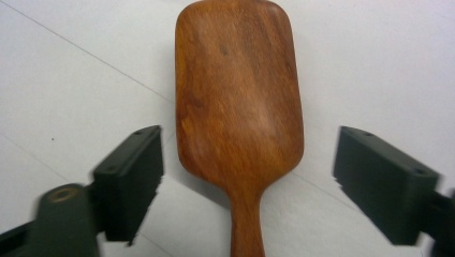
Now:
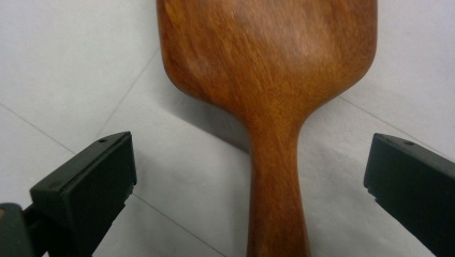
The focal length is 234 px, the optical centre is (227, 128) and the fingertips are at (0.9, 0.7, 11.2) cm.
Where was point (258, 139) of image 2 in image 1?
[236, 204]
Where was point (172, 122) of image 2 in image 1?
[178, 188]
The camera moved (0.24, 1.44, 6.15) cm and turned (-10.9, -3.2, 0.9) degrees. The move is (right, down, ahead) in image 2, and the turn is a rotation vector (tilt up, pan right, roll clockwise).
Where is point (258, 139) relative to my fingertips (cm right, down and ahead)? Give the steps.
Same point in image 1: (236, 204)
Lens distortion: small
With the camera's turn undone = (236, 204) rotated by (10.9, 3.2, -0.9) degrees = (249, 157)
Parallax in y = 157 - 139 = 18 px
Pixels from centre = 157 - 128 = 29 px
Depth = (focal length * move down - pixels from centre * move ahead) / parallax = (234 * 1.44 - 29 * 6.15) / 18 = (336.96 - 178.35) / 18 = 158.61 / 18 = 8.8 cm
Right of the camera = (x - centre x) * depth / focal length = (258 - 227) * 8.8 / 234 = 1.2 cm
Down from the camera = (y - centre y) * depth / focal length = (139 - 128) * 8.8 / 234 = 0.4 cm
From the fingertips = (right, down, depth) - fingertips = (1.2, 0.4, 8.8) - (0.9, 0.7, 11.2) = (0.3, -0.3, -2.4) cm
Is that point where the fingertips would close? yes
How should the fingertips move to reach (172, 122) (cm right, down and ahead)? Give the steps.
Same point in image 1: (178, 188)
Lens distortion: small
With the camera's turn undone = (178, 188) rotated by (10.9, 3.2, -0.9) degrees = (193, 142)
Parallax in x = 193 - 172 = 21 px
Pixels from centre = 193 - 227 = -34 px
Depth = (focal length * move right - pixels from centre * move ahead) / parallax = (234 * 0.24 - (-34) * 6.15) / 21 = (56.16 - (-209.1)) / 21 = 265.26 / 21 = 12.6 cm
Right of the camera = (x - centre x) * depth / focal length = (172 - 227) * 12.6 / 234 = -3.0 cm
Down from the camera = (y - centre y) * depth / focal length = (122 - 128) * 12.6 / 234 = -0.3 cm
From the fingertips = (right, down, depth) - fingertips = (-3.0, -0.3, 12.6) - (0.9, 0.7, 11.2) = (-3.9, -1.0, 1.4) cm
Is that point where the fingertips would close? no
